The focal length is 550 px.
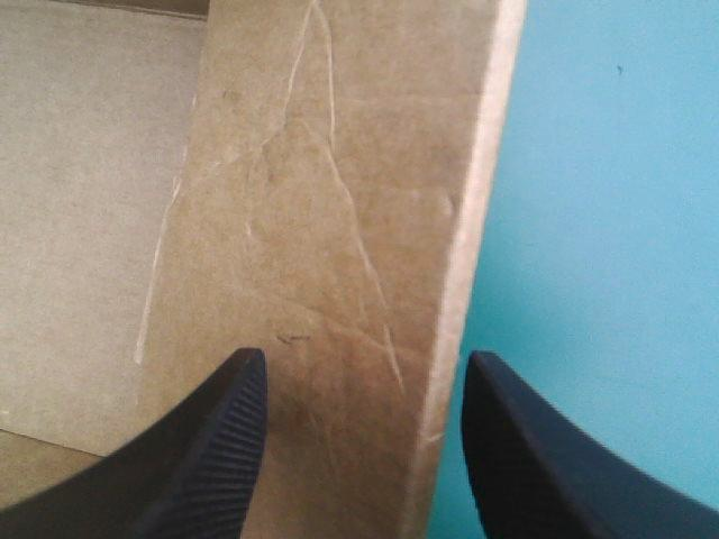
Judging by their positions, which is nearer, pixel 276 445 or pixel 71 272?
pixel 276 445

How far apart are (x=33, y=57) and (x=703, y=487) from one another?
0.29 metres

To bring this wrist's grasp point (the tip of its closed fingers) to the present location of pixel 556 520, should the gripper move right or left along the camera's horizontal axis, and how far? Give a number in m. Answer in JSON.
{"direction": "right", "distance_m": 0.024}

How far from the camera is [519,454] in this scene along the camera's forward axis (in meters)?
0.09

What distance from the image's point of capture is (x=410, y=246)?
4.12 inches

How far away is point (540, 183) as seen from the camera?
0.637ft

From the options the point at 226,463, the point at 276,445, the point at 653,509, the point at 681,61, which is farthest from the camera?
the point at 681,61

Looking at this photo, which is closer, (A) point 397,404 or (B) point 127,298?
(A) point 397,404

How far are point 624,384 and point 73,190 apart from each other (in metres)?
0.21

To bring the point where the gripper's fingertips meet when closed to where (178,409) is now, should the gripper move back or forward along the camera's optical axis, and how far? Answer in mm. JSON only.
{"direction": "back", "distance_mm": 31}

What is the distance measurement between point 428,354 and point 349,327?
0.02 meters

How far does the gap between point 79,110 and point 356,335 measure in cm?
16.5

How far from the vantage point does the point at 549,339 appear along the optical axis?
196mm

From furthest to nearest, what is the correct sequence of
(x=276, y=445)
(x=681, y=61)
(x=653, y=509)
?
(x=681, y=61) > (x=276, y=445) > (x=653, y=509)

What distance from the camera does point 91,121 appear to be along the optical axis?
21.5 cm

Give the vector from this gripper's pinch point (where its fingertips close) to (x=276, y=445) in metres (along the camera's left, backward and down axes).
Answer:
(0.020, -0.004, 0.014)

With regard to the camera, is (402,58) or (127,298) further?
(127,298)

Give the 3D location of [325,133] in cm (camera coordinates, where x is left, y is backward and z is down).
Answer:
(0.7, -12.3, -2.4)

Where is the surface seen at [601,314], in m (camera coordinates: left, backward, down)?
(-0.084, -0.192, 0.025)

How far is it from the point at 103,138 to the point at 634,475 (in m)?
0.21

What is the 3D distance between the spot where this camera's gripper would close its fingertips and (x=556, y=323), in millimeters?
100

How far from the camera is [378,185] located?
11.1 centimetres

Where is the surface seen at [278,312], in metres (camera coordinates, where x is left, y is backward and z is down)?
(0.019, -0.130, 0.016)

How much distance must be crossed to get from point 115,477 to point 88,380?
0.17m

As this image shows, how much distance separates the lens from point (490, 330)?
0.20 m

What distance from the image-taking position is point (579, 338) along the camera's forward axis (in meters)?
0.19

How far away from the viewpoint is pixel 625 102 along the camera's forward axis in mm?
188
